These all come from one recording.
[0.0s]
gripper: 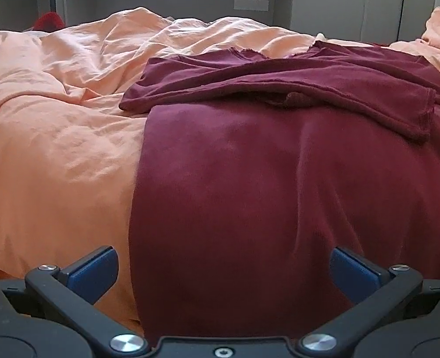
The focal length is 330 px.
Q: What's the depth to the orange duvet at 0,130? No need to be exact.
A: That's 24 cm.
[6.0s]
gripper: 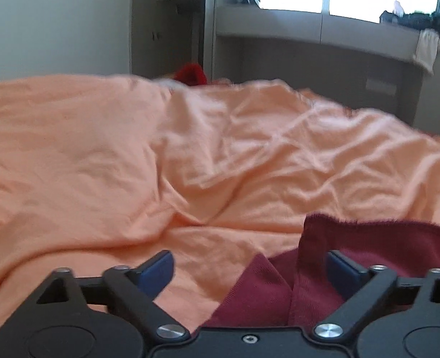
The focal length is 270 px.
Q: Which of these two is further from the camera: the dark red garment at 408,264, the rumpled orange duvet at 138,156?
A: The farther one is the rumpled orange duvet.
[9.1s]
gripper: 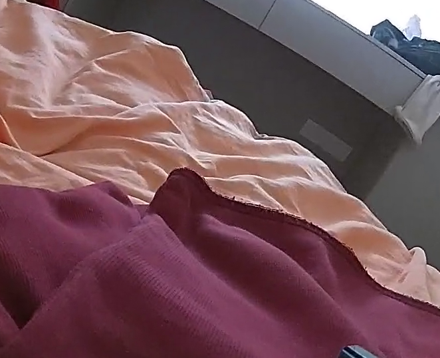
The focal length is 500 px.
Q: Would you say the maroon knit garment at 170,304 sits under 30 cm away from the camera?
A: yep
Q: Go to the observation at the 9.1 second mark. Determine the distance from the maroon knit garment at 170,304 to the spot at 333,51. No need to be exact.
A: Approximately 173 cm.
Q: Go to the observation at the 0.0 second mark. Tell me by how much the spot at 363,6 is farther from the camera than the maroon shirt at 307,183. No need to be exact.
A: 145 cm behind.
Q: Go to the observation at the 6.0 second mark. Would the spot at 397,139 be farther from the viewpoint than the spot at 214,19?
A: nope
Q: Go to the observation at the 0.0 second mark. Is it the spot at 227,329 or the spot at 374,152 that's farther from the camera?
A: It would be the spot at 374,152.
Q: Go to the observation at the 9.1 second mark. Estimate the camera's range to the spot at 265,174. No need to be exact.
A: About 55 cm from the camera.
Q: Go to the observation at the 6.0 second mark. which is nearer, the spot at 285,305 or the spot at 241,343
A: That would be the spot at 241,343.
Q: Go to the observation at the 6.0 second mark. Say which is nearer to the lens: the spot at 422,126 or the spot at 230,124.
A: The spot at 230,124 is nearer the lens.
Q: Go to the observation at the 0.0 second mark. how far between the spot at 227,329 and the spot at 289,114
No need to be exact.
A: It's about 18 cm.
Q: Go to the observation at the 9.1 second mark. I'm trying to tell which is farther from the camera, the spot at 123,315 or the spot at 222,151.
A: The spot at 222,151 lies farther out.
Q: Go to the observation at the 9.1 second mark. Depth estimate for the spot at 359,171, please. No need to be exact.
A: The camera is 211 cm from the spot at 359,171.
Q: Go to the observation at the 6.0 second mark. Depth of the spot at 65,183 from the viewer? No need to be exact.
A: 26 cm from the camera.
